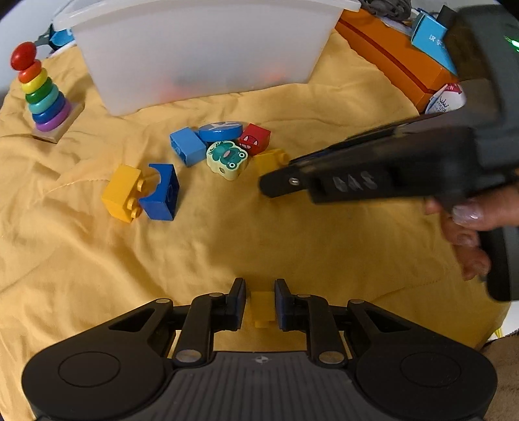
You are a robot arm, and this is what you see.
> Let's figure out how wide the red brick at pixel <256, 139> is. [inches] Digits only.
1.0
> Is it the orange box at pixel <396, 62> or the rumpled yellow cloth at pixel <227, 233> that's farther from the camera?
orange box
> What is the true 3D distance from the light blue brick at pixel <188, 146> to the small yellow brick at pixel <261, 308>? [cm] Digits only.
13.3
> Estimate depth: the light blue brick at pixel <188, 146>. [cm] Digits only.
17.8
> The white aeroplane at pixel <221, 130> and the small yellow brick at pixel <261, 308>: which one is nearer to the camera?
small yellow brick
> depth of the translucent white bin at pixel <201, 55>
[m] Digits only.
0.170
